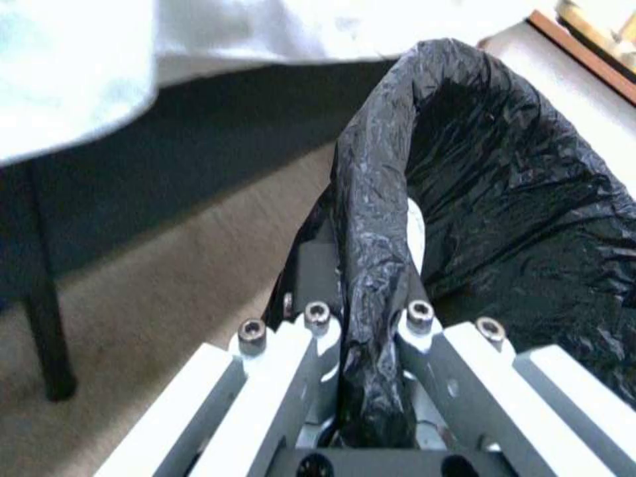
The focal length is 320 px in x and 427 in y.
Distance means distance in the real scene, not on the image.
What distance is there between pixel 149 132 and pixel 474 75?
0.711 ft

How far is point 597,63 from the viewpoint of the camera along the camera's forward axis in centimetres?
45.0

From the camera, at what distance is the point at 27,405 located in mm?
349

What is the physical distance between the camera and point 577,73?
18.44 inches

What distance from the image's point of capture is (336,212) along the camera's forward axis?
12.4 cm

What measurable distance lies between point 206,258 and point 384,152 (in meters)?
0.47

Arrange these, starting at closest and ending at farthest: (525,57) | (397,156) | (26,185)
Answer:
(397,156) → (26,185) → (525,57)

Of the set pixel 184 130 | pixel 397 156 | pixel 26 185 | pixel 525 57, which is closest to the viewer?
pixel 397 156

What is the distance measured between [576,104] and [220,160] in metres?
0.52

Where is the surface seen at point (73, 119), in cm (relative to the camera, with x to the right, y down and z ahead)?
(-8.8, -3.2, 11.7)

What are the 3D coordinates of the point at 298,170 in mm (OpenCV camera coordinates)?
(-39, -119, 775)

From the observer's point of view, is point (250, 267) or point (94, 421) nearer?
point (94, 421)

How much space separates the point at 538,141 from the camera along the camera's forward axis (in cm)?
18.7

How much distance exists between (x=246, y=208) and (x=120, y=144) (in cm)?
41.2

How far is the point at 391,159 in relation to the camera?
0.409ft

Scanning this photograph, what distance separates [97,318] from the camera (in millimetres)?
423

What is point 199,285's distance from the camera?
508mm

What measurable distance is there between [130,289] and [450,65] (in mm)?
463

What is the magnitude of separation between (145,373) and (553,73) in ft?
2.20

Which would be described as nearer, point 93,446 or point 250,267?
point 93,446

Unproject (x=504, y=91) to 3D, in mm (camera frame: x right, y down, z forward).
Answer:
(106, -60, 178)

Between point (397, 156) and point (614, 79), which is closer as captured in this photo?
point (397, 156)

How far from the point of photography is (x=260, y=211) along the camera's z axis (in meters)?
0.65
